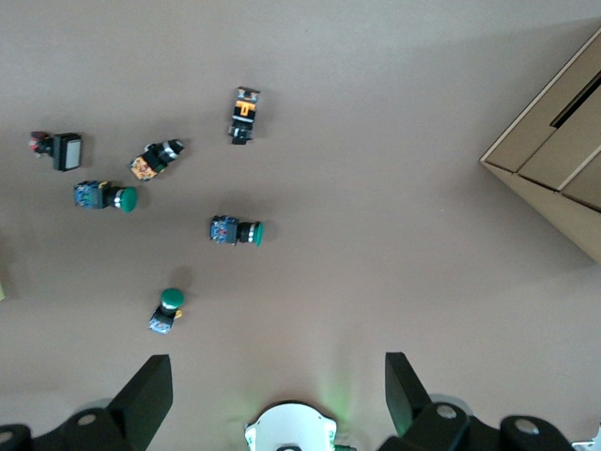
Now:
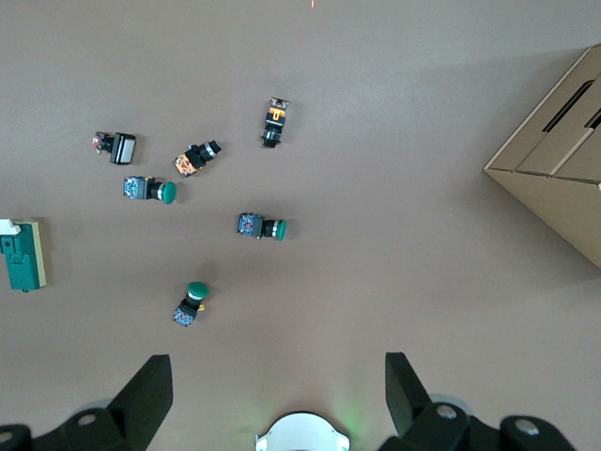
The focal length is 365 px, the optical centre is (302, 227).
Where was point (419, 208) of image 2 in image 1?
[408, 204]
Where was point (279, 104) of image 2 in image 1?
[247, 96]
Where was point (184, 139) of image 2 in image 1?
[139, 137]
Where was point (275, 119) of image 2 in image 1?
[244, 115]
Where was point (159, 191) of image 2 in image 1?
[116, 199]
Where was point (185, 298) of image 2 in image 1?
[159, 307]
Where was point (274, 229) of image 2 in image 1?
[251, 234]
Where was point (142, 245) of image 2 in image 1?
[106, 254]
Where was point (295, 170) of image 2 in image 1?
[270, 168]
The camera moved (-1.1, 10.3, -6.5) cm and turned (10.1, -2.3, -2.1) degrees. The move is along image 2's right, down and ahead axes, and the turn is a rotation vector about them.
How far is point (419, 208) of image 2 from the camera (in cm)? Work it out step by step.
In image 1: (408, 204)
Lens distortion: small
Corrected for the turn = (408, 204) rotated by (-10.1, 2.3, 2.1) degrees = (424, 273)
Disparity in y = 273 − 208 = 65 px
Pixels from centre = 273 − 227 = 46 px
Depth = (focal length × move down − pixels from centre × move ahead) ÷ disparity = (365 × 10.3 − 46 × (-6.5)) ÷ 65 = (3759.5 − (-299)) ÷ 65 = 4058.5 ÷ 65 = 62.4 cm
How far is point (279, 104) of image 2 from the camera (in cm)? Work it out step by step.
In image 1: (247, 96)
Lens distortion: small
Corrected for the turn = (247, 96) rotated by (-10.1, 2.3, 2.1) degrees = (268, 164)
Disparity in y = 164 − 104 = 60 px
Pixels from centre = 164 − 227 = -63 px
Depth = (focal length × move down − pixels from centre × move ahead) ÷ disparity = (365 × 10.3 − (-63) × (-6.5)) ÷ 60 = (3759.5 − 409.5) ÷ 60 = 3350 ÷ 60 = 55.8 cm
